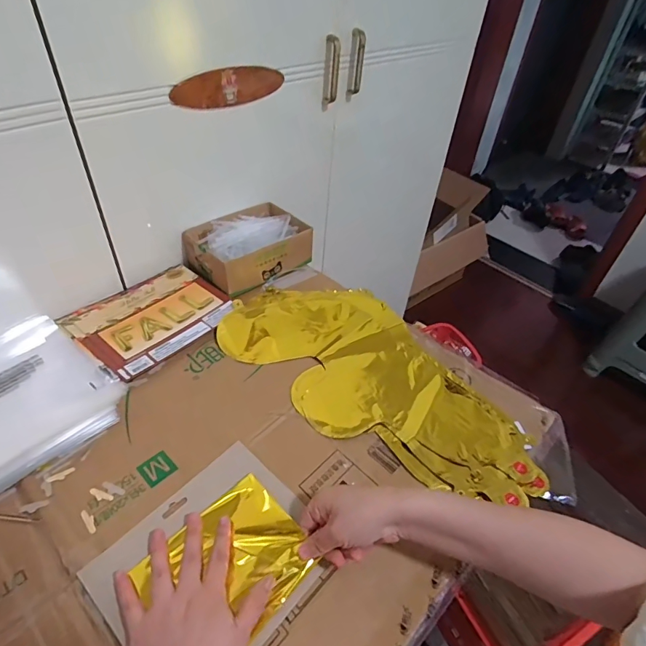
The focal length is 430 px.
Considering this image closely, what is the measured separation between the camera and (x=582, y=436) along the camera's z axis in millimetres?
1816

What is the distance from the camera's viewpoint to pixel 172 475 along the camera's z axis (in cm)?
46.8

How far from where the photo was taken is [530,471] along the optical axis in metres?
0.505

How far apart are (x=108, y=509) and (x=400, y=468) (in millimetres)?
318

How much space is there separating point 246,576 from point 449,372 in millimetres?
370

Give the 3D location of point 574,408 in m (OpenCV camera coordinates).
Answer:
(1.068, 0.364, 1.816)

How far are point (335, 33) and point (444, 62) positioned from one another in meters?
0.474

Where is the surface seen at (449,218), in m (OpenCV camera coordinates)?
(0.540, -0.444, 1.820)

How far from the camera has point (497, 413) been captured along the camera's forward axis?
0.563m

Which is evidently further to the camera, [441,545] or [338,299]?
[338,299]

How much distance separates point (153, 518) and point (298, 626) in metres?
0.177

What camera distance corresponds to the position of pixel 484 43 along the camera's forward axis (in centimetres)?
211.3

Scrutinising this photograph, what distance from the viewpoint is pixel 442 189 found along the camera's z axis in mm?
1882

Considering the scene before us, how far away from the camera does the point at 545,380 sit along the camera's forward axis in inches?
73.19

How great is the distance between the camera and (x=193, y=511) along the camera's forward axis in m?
0.438

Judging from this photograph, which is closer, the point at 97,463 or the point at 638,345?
the point at 97,463

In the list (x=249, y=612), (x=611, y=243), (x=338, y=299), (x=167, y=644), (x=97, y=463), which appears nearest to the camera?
(x=167, y=644)

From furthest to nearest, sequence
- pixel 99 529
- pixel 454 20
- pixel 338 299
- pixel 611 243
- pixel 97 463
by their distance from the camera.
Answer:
1. pixel 611 243
2. pixel 454 20
3. pixel 338 299
4. pixel 97 463
5. pixel 99 529

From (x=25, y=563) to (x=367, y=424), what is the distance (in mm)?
374

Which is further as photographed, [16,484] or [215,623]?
[16,484]

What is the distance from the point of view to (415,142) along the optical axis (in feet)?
4.107

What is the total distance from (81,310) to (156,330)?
0.131 meters

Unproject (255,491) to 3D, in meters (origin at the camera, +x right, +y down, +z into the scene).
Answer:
(-0.072, 0.179, 0.450)
